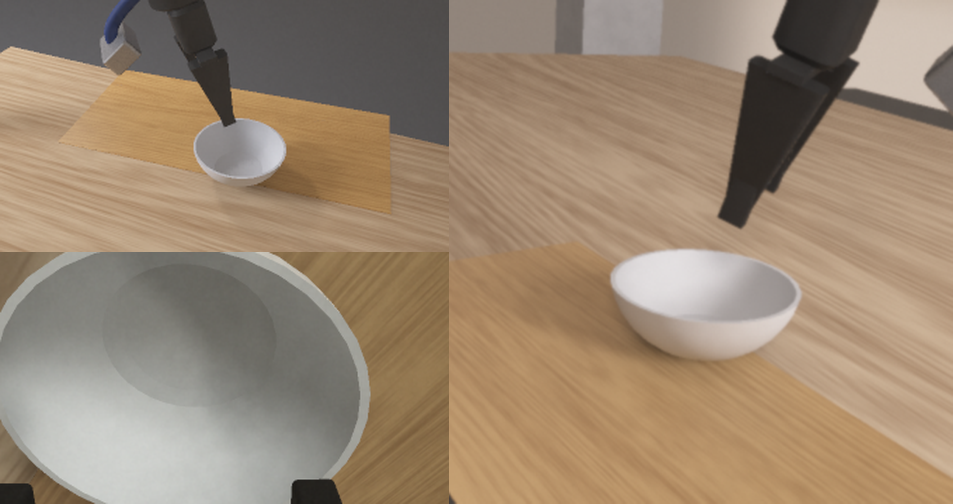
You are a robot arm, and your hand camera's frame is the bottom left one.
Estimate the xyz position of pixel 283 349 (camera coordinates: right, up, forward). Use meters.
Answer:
(0.022, 0.011, 0.213)

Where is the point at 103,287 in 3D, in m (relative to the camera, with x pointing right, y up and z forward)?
(-0.041, 0.031, 0.198)

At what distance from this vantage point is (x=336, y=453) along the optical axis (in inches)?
7.83

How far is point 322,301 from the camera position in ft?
0.52

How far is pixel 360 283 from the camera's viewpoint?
0.661 feet

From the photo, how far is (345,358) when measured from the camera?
7.16 inches

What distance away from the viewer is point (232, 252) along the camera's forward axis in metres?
0.15

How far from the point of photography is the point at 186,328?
0.697 ft

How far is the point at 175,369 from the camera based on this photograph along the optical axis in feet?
0.74

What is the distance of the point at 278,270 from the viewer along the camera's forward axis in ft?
0.50

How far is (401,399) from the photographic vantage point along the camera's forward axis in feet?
0.77
